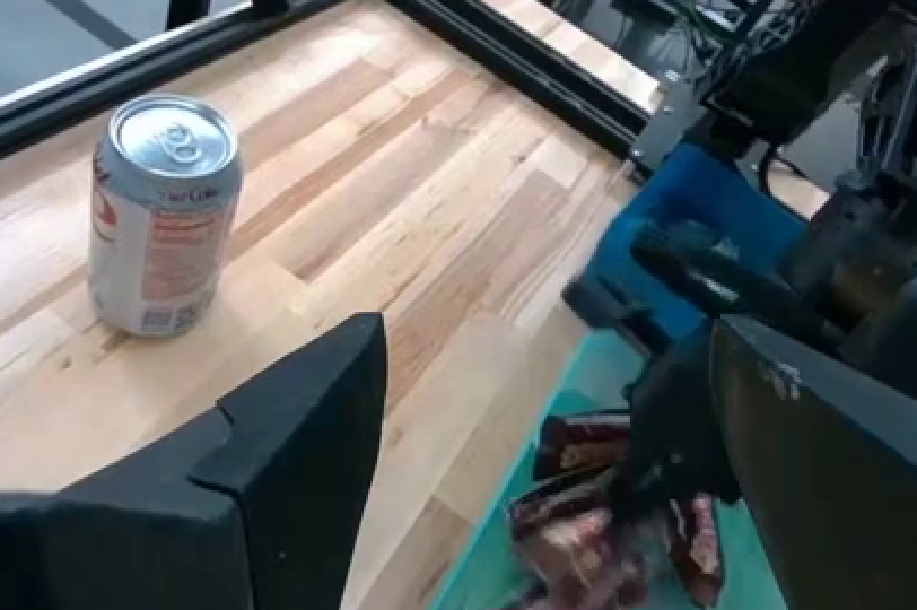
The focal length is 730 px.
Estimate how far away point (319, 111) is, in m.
0.575
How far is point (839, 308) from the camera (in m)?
0.287
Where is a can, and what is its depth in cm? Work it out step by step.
Pixel: (166, 154)
Opposite edges: (91, 212), (231, 218)
Span in pixels = sqrt((231 - 91)^2 + (218 - 212)^2) = 140 px
Actual span ≈ 6.2 cm
Distance = focal length * actual span / span in pixels = 730 * 6.2 / 140 = 32.3 cm
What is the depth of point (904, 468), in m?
0.065
